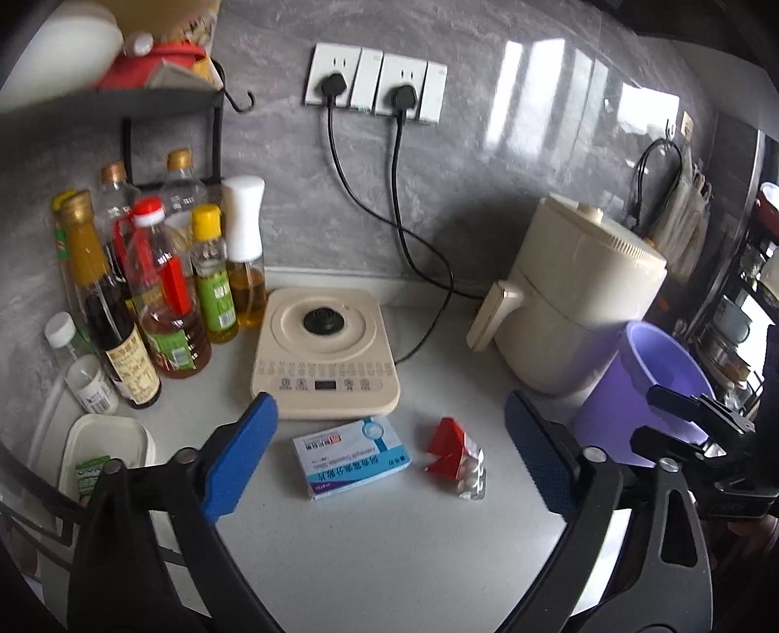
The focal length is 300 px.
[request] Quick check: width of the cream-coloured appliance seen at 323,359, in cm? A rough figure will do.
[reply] Roughly 17cm.
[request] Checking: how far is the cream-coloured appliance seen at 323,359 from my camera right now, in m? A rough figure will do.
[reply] Somewhere near 0.35m.
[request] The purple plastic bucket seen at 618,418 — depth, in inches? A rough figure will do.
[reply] Around 10in.
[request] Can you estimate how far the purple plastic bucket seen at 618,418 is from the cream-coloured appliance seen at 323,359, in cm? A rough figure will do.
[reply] Somewhere around 37cm.
